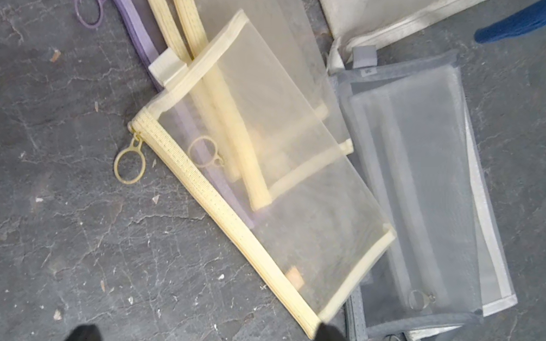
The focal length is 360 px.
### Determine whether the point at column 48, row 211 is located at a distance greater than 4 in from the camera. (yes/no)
yes

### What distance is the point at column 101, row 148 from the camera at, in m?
0.234 m

